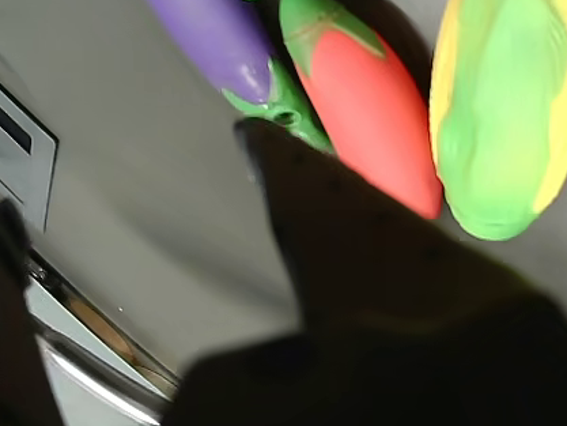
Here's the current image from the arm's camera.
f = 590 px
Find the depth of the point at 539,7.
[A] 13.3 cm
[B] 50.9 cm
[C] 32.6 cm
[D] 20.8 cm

A

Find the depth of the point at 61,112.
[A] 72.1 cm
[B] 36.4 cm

B

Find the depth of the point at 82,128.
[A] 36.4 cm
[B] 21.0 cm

A

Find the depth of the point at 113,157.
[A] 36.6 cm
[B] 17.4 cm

A

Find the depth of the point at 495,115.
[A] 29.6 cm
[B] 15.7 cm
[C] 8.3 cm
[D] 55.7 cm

B

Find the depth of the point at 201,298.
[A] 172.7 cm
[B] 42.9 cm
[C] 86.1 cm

B

